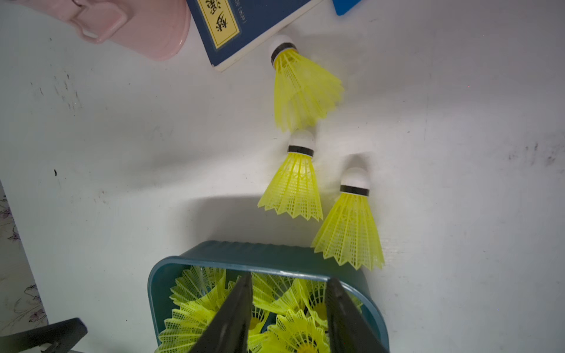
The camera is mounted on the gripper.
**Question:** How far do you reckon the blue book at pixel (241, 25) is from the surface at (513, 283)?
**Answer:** Around 340 millimeters.

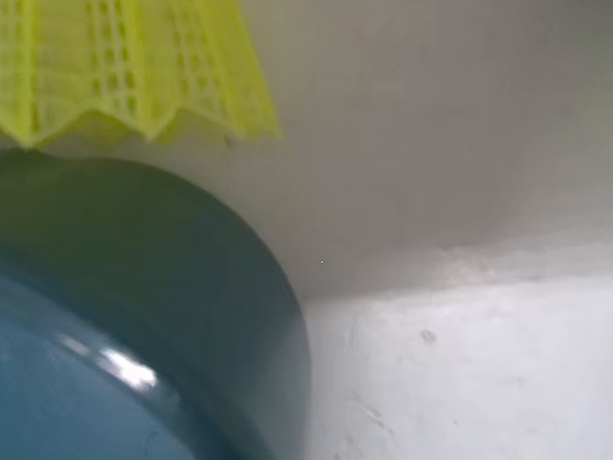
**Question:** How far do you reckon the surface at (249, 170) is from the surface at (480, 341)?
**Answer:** Around 60 millimeters.

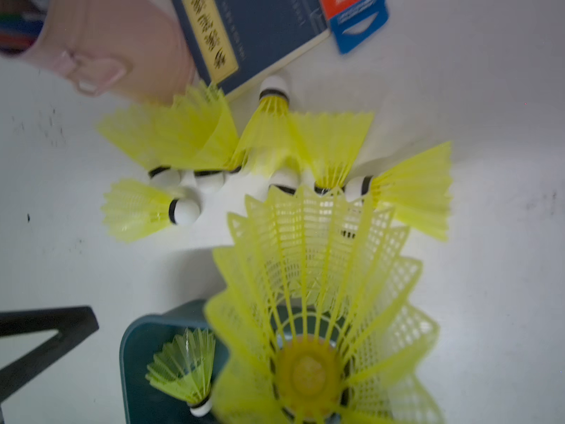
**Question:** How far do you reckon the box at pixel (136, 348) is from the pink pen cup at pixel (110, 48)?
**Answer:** Around 245 millimeters.

